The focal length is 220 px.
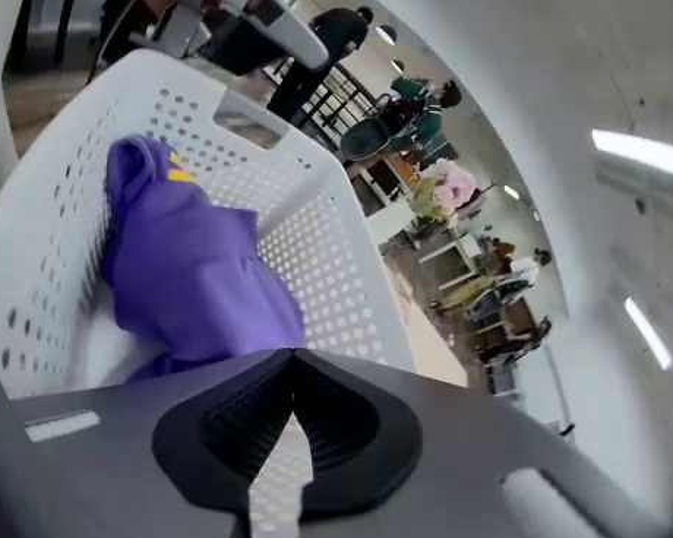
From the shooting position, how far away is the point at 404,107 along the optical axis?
1.564 meters

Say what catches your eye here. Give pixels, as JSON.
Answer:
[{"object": "cloth", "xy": [199, 266]}]

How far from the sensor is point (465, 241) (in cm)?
361.8

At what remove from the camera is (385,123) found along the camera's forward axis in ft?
5.583

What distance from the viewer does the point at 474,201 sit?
3.020m

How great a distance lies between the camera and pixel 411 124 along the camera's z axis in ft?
5.420

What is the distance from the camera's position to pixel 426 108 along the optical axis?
152.4 centimetres
